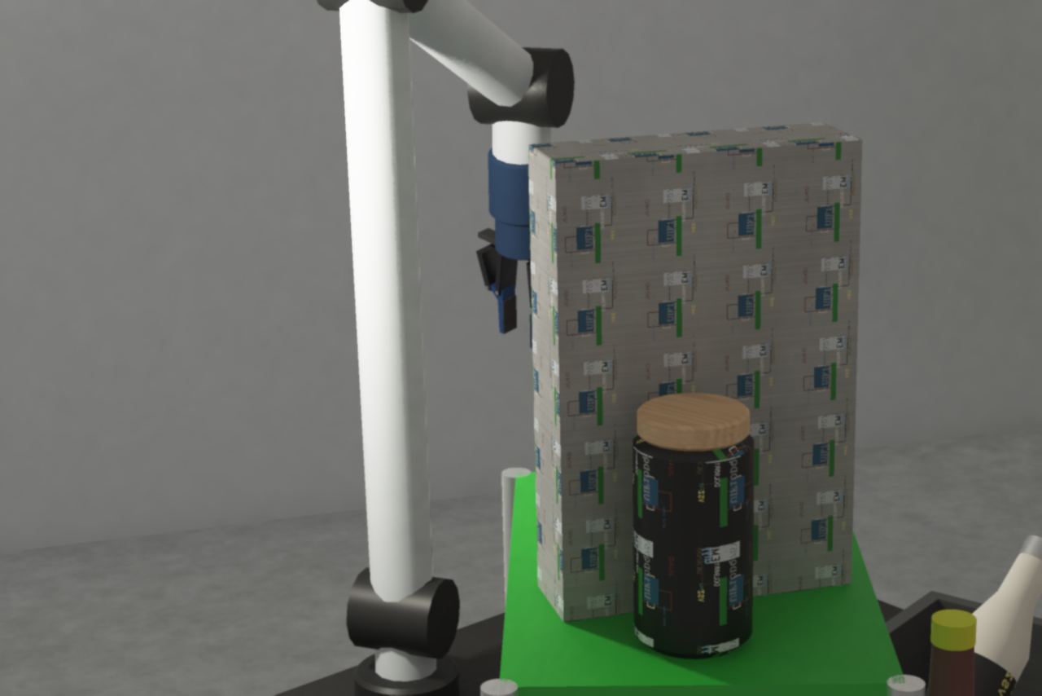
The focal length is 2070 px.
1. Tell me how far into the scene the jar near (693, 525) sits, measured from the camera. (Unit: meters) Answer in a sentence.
From where the picture was taken, the jar near (693, 525) is about 1.19 m away.
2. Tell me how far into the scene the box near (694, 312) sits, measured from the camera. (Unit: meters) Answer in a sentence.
From where the picture was taken, the box near (694, 312) is about 1.24 m away.
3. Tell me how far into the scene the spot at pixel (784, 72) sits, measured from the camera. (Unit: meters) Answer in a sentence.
From where the picture was taken, the spot at pixel (784, 72) is about 4.32 m away.
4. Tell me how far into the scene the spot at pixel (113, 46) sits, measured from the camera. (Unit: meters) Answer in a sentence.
From where the picture was taken, the spot at pixel (113, 46) is about 3.93 m away.
